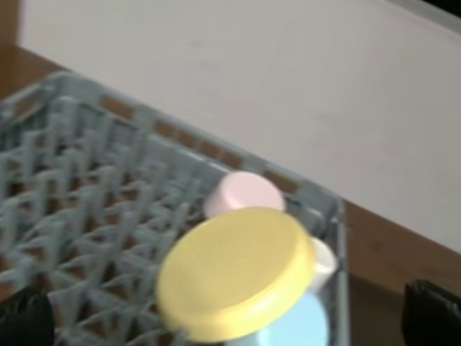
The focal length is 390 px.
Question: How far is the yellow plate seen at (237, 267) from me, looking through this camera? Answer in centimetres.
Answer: 40.0 cm

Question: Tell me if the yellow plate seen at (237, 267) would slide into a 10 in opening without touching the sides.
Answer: yes

